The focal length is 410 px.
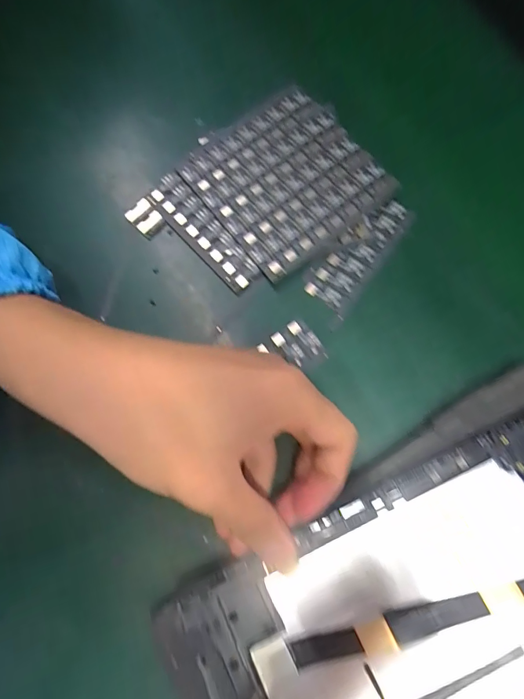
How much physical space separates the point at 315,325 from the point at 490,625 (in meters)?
0.174

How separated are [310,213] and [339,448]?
5.90 inches

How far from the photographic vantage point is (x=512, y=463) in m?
0.211

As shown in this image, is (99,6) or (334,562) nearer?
(334,562)

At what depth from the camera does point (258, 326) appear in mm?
256

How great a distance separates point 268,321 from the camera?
0.840ft

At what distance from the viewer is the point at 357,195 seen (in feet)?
0.865

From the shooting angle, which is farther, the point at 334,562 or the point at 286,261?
the point at 286,261

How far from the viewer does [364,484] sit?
0.216 metres

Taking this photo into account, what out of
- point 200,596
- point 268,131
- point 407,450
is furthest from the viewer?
point 268,131

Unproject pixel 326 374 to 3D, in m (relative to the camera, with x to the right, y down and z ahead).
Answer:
(0.038, 0.015, 0.243)

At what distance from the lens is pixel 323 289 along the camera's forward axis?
0.842 feet

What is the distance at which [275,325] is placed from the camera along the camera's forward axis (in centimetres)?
25.5

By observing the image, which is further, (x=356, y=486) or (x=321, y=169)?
(x=321, y=169)

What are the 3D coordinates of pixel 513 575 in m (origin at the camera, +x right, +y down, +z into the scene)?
(0.123, 0.110, 0.200)

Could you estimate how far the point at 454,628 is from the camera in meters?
0.196

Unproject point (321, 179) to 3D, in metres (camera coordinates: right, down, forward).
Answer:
(0.039, -0.111, 0.267)

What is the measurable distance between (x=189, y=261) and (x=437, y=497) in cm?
20.2

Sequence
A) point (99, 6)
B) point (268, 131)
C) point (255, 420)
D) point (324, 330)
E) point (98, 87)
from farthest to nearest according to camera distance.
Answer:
point (98, 87)
point (99, 6)
point (268, 131)
point (324, 330)
point (255, 420)

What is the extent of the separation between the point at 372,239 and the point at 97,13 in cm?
53.0

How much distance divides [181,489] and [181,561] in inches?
3.08

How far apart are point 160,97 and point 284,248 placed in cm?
67.1

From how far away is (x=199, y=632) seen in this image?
199 millimetres
